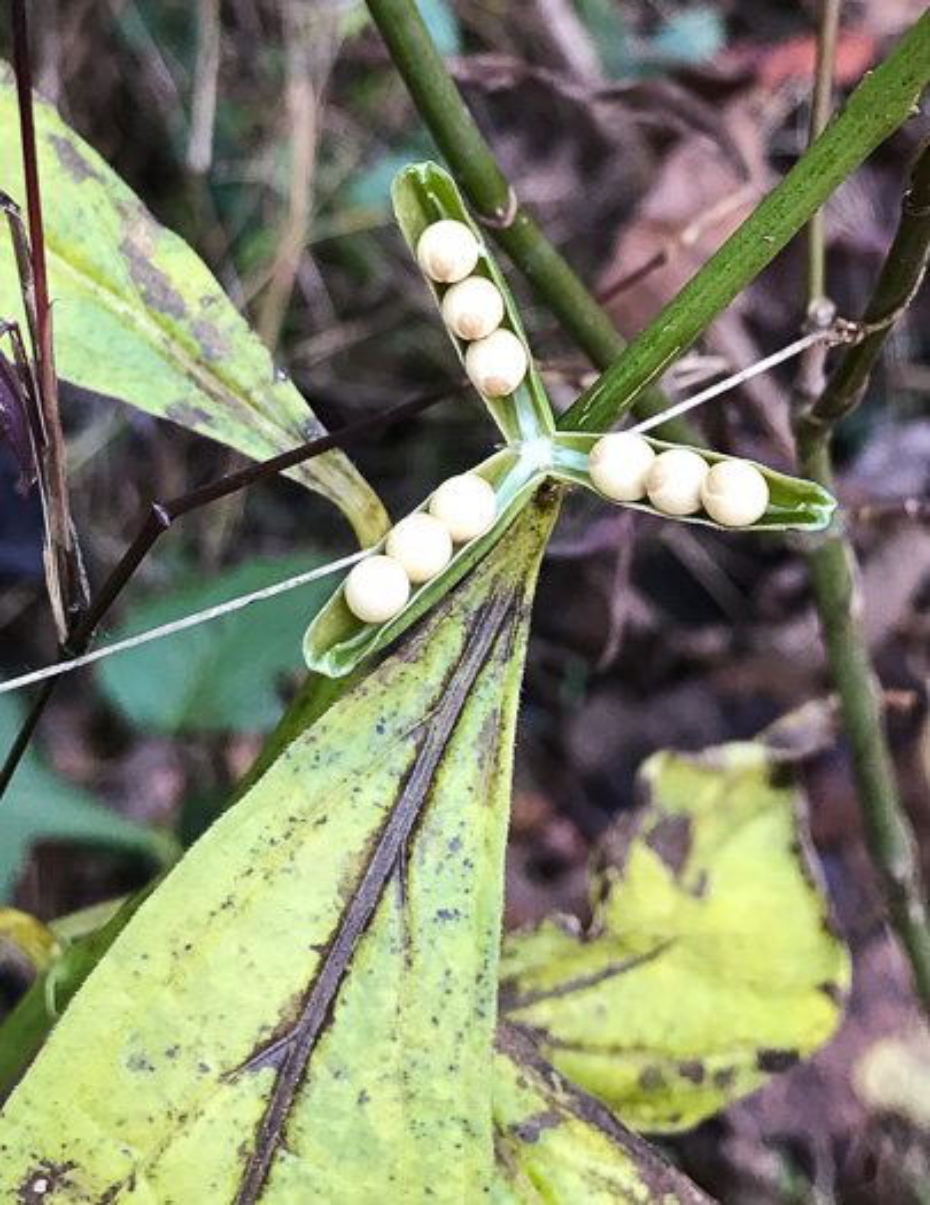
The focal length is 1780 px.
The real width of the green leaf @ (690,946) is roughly three centimetres.
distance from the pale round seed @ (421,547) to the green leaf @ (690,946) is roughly eight centimetres
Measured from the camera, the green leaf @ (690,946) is eighteen centimetres away.
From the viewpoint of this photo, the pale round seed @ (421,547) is twelve centimetres away.
